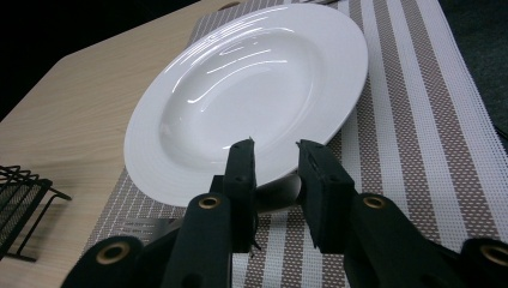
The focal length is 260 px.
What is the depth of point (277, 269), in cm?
15.2
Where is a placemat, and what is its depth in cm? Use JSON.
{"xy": [415, 145], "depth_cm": 16.1}
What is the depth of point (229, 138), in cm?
22.4
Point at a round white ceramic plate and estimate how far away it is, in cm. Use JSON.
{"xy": [264, 83], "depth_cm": 24.6}
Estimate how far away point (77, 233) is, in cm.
24.5
